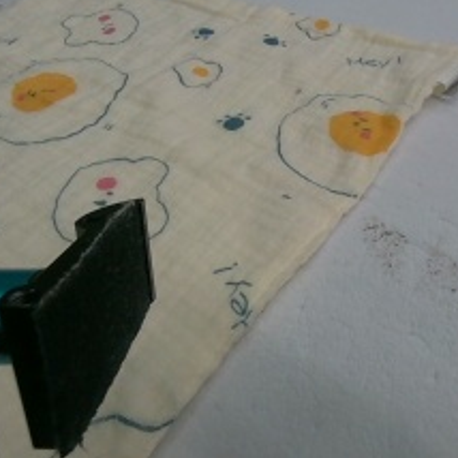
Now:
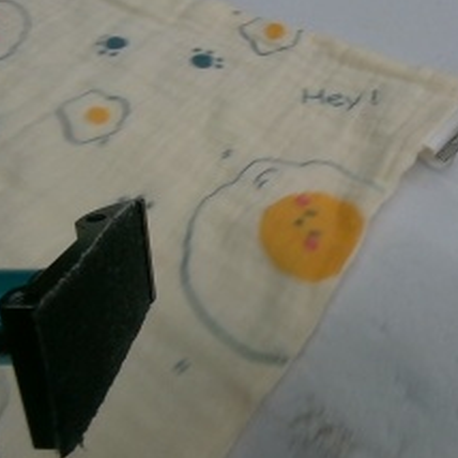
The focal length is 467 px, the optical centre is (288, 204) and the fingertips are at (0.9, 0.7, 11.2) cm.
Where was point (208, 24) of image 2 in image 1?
[272, 21]
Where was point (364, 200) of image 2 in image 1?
[400, 112]
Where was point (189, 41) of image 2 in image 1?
[259, 31]
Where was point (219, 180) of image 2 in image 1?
[295, 105]
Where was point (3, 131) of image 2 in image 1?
[133, 80]
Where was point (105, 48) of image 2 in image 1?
[199, 34]
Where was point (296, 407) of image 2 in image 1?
[365, 223]
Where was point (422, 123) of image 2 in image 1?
[435, 71]
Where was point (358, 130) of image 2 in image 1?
[390, 78]
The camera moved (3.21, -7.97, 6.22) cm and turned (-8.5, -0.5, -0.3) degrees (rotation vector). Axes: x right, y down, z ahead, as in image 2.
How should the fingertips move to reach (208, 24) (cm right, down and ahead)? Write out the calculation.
In image 1: (272, 21)
Lens distortion: small
Corrected for the turn = (272, 21) rotated by (8.5, 0.5, 0.3) degrees = (276, -65)
Shift in y = -65 - 24 = -89 px
Pixels from centre = -65 - 204 = -269 px
Depth = (focal length × move down - pixels from centre × move ahead) / shift = (467 × (-7.97) - (-269) × 6.22) / (-89) = (-3721.99 - (-1673.18)) / (-89) = -2048.81 / (-89) = 23.0 cm
Right of the camera = (x - centre x) × depth / focal length = (208 - 288) × 23.0 / 467 = -3.9 cm
Down from the camera = (y - centre y) × depth / focal length = (24 - 204) × 23.0 / 467 = -8.9 cm
Offset = (right, down, depth) - fingertips = (-3.9, -8.9, 23.0) - (0.9, 0.7, 11.2) = (-4.8, -9.6, 11.8) cm
Between the fingers? no
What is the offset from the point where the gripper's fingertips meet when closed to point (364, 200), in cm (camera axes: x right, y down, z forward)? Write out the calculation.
In image 1: (400, 112)
Lens distortion: small
Corrected for the turn = (400, 112) rotated by (8.5, 0.5, 0.3) degrees = (410, 38)
Shift in y = 38 - 200 = -162 px
Pixels from centre = 38 - 204 = -166 px
Depth = (focal length × move down - pixels from centre × move ahead) / shift = (467 × (-7.97) - (-166) × 6.22) / (-162) = (-3721.99 - (-1032.52)) / (-162) = -2689.47 / (-162) = 16.6 cm
Right of the camera = (x - centre x) × depth / focal length = (364 - 288) × 16.6 / 467 = 2.7 cm
Down from the camera = (y - centre y) × depth / focal length = (200 - 204) × 16.6 / 467 = -0.1 cm
Offset = (right, down, depth) - fingertips = (2.7, -0.1, 16.6) - (0.9, 0.7, 11.2) = (1.8, -0.8, 5.4) cm
Between the fingers? no
